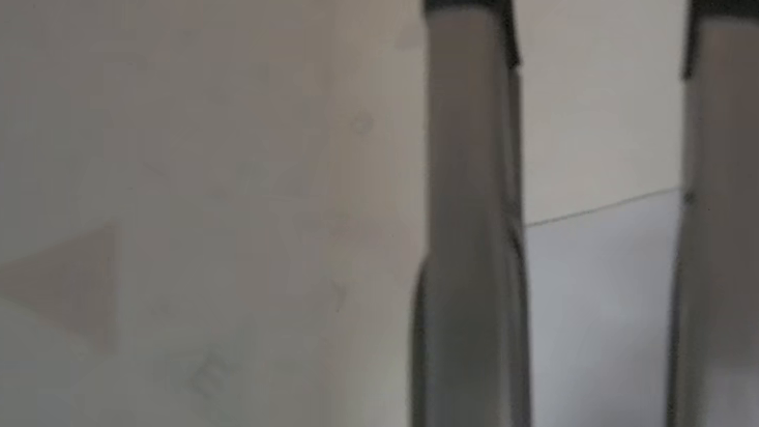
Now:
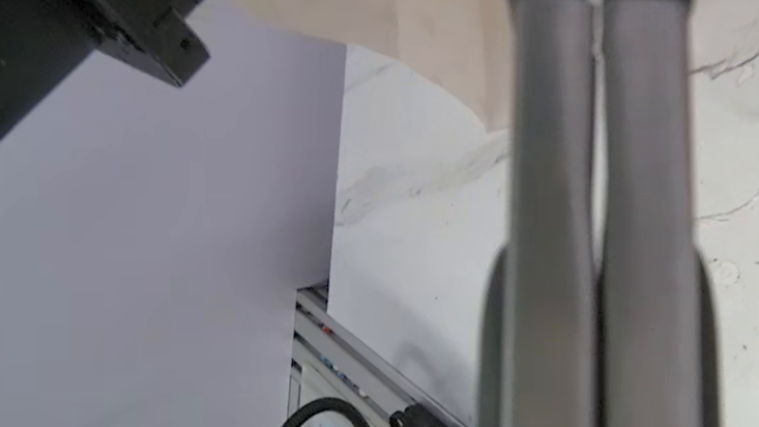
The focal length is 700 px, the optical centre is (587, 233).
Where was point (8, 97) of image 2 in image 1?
moved
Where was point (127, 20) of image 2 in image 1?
moved
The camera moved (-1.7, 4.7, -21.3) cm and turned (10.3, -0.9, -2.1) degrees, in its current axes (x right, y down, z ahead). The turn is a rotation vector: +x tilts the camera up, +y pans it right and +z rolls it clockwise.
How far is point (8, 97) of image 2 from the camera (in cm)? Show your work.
In image 1: it moved, so can't triangulate
Estimated depth ≈ 19.0 cm
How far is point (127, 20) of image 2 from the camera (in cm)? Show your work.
In image 1: it moved, so can't triangulate
Estimated depth ≈ 18.6 cm
